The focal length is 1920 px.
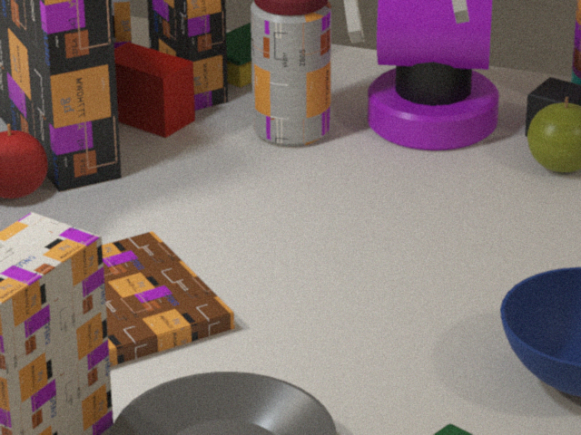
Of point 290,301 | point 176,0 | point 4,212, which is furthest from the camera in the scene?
point 176,0

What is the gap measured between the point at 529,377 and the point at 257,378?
206mm

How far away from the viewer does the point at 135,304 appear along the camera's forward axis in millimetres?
1491

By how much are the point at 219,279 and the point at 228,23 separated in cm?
263.7

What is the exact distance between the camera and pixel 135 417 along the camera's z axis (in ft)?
4.448

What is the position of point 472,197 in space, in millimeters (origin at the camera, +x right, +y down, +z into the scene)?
(158, -18, 1669)

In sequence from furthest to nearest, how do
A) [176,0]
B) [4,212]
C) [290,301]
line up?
[176,0]
[4,212]
[290,301]

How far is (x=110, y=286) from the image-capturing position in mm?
1515

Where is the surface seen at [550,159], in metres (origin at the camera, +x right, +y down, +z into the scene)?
(0.228, -0.051, 1.682)

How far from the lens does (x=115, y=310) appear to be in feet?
4.870

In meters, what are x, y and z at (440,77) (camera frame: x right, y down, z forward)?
(0.136, -0.127, 1.732)

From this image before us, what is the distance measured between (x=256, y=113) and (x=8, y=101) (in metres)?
0.230

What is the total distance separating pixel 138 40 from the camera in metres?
1.959

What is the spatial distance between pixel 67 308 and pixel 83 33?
407mm

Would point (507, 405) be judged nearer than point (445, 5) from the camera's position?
Yes

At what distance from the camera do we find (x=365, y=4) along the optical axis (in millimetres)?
4230

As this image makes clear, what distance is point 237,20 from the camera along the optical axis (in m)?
4.157

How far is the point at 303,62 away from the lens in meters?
1.707

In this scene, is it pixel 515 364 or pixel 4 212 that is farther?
pixel 4 212

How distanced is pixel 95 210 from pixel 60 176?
49mm

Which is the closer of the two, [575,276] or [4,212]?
[575,276]

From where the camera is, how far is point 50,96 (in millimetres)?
1638

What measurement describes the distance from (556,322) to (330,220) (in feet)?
0.829
